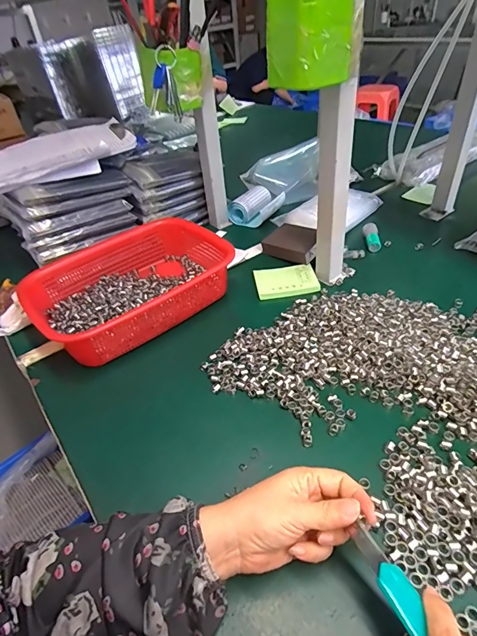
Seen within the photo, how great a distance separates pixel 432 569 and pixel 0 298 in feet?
2.21

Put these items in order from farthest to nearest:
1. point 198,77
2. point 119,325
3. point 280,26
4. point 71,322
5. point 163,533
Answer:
1. point 198,77
2. point 71,322
3. point 119,325
4. point 280,26
5. point 163,533

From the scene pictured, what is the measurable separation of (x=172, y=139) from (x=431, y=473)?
1.50m

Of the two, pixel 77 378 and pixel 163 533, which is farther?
pixel 77 378

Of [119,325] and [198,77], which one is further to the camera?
[198,77]

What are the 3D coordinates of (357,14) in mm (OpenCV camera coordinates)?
(125, -317, 411)

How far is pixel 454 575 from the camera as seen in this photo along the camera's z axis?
0.970 feet

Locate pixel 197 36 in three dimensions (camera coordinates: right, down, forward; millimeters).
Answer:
(-63, -435, 608)

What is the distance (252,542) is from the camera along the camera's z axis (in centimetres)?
27.6

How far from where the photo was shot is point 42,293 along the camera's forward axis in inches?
23.26

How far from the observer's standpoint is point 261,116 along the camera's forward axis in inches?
73.23

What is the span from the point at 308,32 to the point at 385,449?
41.3 centimetres

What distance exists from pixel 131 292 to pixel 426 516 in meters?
0.47

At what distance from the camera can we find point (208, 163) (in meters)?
0.75

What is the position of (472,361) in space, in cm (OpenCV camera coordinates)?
(27.3, 5.1, 45.1)

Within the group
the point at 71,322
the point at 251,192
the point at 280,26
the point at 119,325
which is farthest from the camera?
the point at 251,192

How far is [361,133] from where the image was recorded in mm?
1645

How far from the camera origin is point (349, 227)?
730mm

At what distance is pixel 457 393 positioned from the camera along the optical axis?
1.363ft

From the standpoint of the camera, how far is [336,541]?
28.9 cm

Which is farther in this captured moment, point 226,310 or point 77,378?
point 226,310

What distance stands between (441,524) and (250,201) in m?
0.68

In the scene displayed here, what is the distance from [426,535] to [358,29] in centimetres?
50.5
